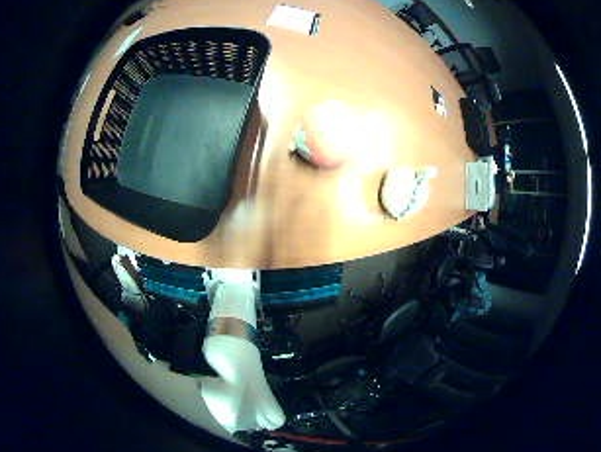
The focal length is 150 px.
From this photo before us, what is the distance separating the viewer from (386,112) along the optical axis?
29.8 cm

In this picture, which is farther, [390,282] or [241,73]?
[390,282]

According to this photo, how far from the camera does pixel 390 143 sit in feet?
1.081

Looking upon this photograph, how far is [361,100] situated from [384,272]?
1789mm

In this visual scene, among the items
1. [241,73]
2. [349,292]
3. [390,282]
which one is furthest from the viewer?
[390,282]

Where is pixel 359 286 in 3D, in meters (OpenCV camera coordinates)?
(0.609, 0.685, 1.494)

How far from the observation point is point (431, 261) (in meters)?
1.550

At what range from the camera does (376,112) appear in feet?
0.955

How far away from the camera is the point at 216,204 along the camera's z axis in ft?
0.877

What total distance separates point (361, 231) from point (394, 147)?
0.276m

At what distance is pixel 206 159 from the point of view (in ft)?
0.775

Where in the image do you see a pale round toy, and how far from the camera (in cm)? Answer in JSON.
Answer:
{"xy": [404, 190], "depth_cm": 27.9}

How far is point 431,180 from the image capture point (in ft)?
1.400

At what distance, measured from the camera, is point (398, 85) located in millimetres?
275

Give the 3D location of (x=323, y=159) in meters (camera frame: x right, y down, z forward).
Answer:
(0.039, -0.114, 0.231)

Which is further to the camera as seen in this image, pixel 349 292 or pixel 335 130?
pixel 349 292

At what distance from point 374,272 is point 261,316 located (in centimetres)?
147.6

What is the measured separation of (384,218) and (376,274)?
1.422 meters

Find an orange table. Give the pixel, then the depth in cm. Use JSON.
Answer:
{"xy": [323, 216], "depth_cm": 33.7}
